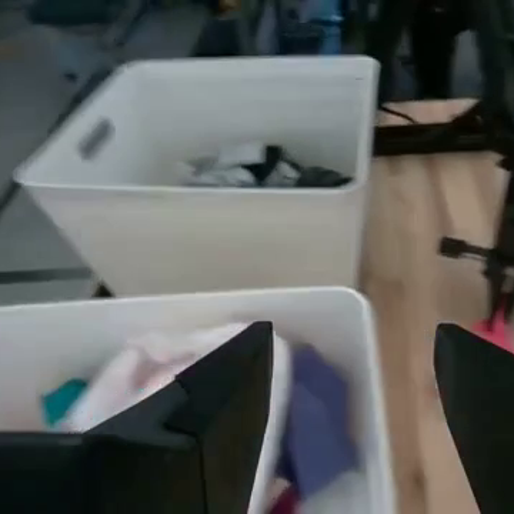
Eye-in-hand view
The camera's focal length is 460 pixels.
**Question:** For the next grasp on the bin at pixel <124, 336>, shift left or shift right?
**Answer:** left

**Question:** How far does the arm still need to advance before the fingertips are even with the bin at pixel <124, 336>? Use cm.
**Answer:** 23.4

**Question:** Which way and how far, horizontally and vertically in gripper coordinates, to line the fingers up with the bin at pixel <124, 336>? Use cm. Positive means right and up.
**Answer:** [-16.5, -13.0]

